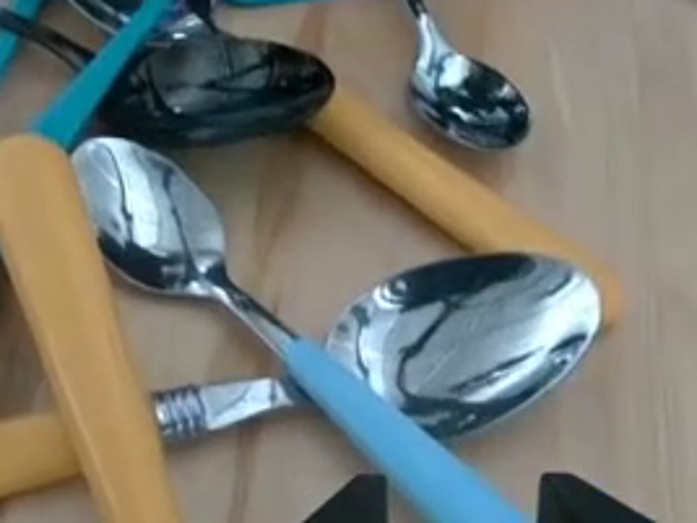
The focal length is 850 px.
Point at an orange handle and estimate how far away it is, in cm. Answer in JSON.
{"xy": [24, 175], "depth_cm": 17.1}
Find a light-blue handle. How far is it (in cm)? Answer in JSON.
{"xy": [474, 521], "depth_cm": 16.3}
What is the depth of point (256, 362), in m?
0.187
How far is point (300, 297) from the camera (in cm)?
19.7
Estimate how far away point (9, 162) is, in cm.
17.2
